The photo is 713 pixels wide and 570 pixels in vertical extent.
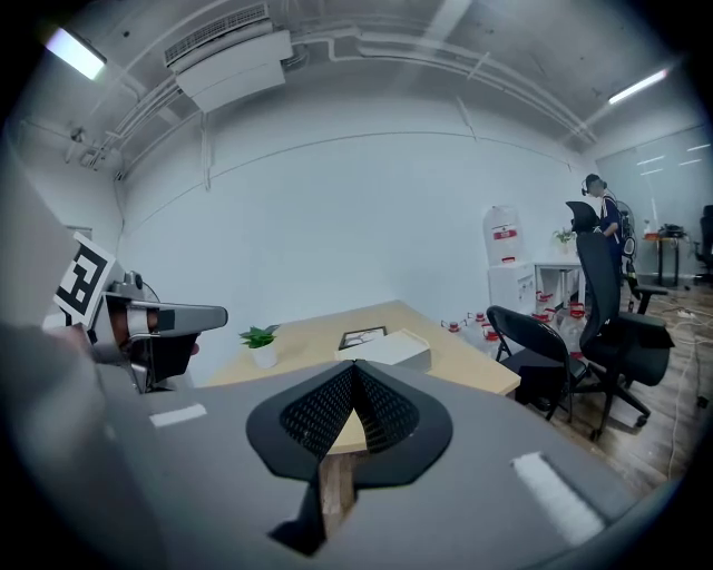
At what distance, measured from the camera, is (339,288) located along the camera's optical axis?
1225 mm

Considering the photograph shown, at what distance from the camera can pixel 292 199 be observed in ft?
3.838

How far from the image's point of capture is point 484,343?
2.876 feet

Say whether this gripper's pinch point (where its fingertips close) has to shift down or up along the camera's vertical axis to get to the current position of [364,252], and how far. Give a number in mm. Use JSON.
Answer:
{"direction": "up", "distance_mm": 264}

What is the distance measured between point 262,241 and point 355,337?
1023 millimetres

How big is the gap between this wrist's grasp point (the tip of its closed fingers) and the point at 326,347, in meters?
0.642

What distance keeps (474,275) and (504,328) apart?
77.6 centimetres

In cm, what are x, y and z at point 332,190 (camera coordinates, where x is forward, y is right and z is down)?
(117.9, -18.6, -68.4)

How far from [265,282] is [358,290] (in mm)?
711

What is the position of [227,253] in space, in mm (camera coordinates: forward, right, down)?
(1168, -1057, -226)

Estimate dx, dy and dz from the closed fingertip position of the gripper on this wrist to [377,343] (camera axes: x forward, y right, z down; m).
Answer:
(0.384, 0.068, 0.138)

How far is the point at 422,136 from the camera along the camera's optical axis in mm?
1177

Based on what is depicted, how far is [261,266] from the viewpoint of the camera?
3.890ft

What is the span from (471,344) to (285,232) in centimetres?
153.7

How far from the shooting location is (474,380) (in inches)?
12.52

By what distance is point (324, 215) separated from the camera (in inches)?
46.79

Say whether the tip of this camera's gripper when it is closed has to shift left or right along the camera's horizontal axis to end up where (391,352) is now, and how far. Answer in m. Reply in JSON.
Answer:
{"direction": "right", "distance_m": 0.099}

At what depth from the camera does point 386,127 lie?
116.0cm

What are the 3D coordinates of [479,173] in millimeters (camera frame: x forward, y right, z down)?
(1219, 1159, -1022)

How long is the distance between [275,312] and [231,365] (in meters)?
0.620

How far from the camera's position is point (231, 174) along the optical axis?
1128mm

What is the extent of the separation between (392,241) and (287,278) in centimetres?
83.3
